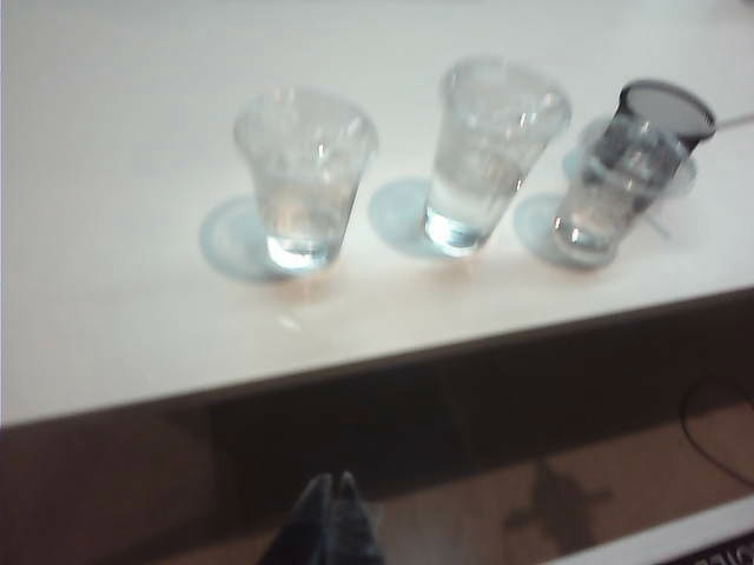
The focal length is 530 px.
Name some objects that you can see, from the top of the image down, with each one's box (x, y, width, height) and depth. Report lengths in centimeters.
clear glass cup: [424, 56, 146, 201]; 36.9 cm
clear glass cup: [234, 87, 144, 185]; 34.8 cm
clear glass cup: [553, 114, 140, 153]; 42.1 cm

